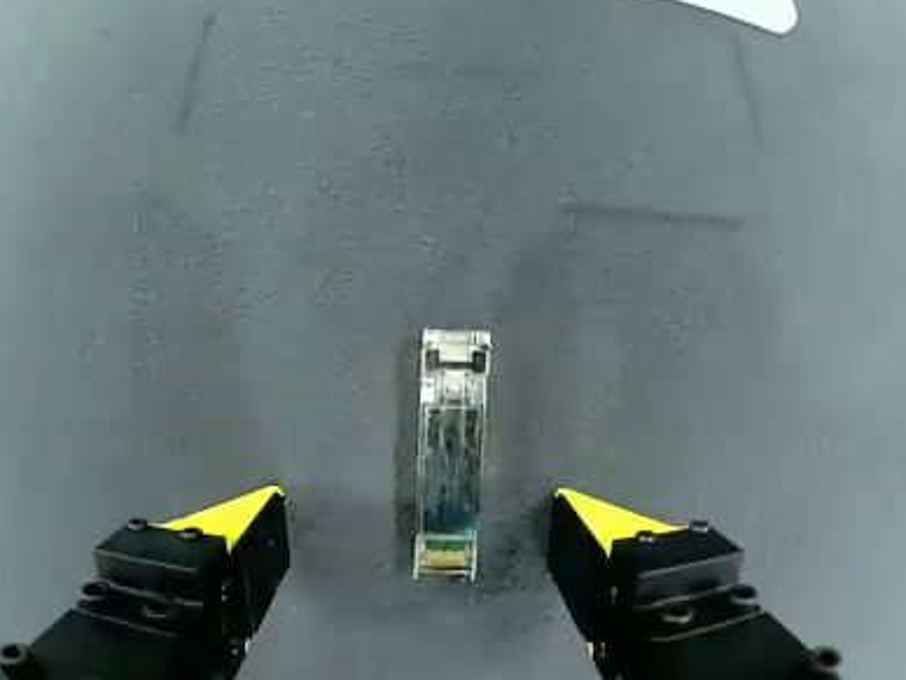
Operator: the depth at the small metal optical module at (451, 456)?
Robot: Depth: 106 mm.
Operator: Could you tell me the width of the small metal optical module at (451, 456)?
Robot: About 14 mm, judging by the image.
